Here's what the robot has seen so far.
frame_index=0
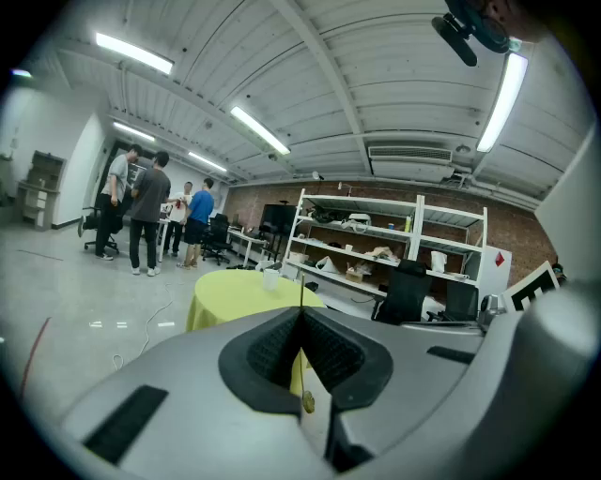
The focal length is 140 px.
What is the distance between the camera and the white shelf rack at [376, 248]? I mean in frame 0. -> 2.20 m
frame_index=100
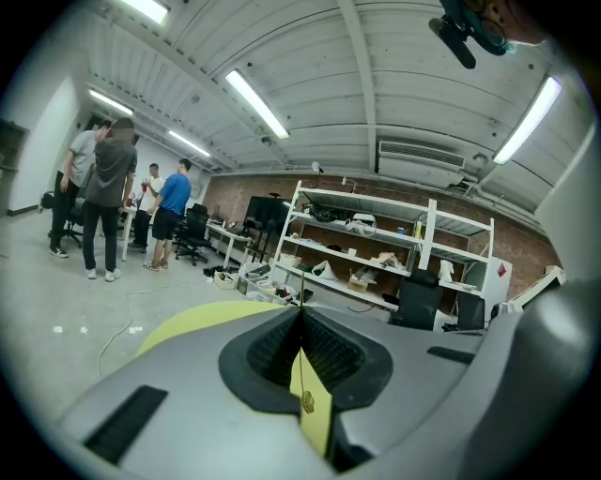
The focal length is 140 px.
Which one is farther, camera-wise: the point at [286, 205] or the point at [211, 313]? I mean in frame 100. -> The point at [286, 205]
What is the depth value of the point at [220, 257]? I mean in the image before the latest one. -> 3.65 m
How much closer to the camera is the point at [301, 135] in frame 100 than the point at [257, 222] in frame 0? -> 2.27 m
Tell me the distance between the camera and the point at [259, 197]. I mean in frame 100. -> 3.28 m
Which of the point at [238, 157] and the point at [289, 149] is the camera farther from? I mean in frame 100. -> The point at [238, 157]
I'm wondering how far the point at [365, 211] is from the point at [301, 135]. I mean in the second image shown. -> 2.07 m
